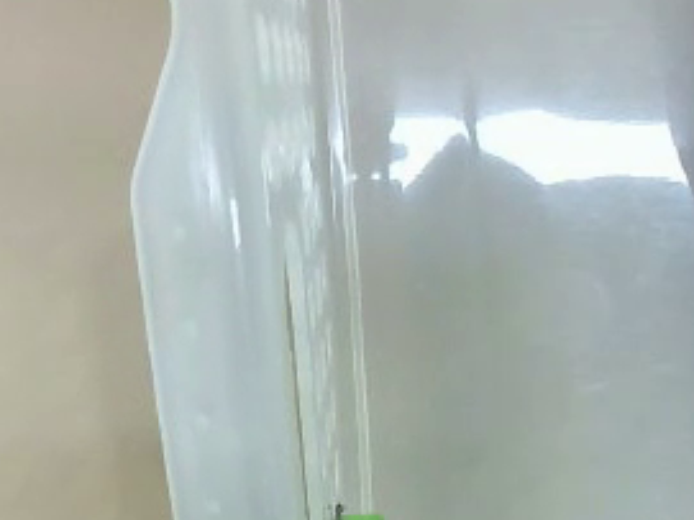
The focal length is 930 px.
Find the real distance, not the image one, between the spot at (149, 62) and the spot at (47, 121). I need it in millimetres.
24mm
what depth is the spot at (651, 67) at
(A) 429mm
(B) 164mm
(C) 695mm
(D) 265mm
(B)
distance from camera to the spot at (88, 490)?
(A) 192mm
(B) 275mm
(A)
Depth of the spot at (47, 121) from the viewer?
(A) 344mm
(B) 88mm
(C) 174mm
(C)
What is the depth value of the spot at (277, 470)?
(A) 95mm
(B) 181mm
(A)
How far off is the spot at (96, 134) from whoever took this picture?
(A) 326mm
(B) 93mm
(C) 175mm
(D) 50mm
(C)
